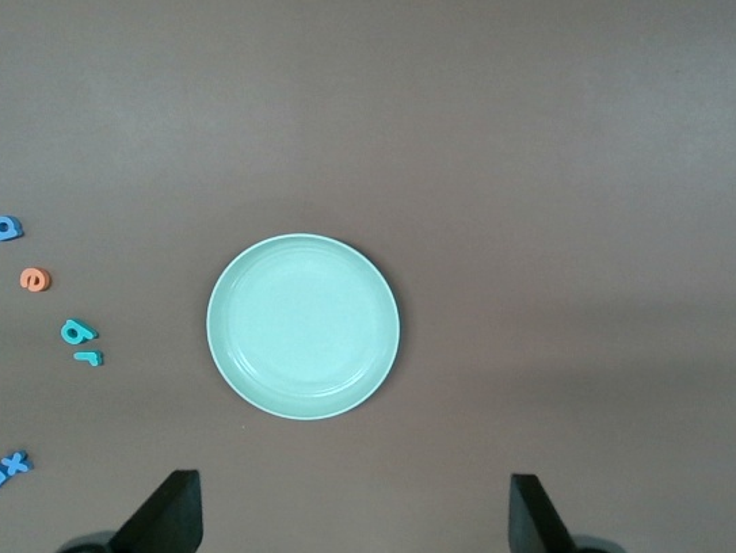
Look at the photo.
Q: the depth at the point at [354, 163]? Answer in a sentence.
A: I'd estimate 0.539 m.
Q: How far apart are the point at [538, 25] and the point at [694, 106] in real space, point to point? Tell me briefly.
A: Approximately 0.176 m.
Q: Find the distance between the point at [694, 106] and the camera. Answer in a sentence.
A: I'd say 0.509 m.
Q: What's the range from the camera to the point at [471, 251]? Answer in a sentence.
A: It's about 0.546 m away.
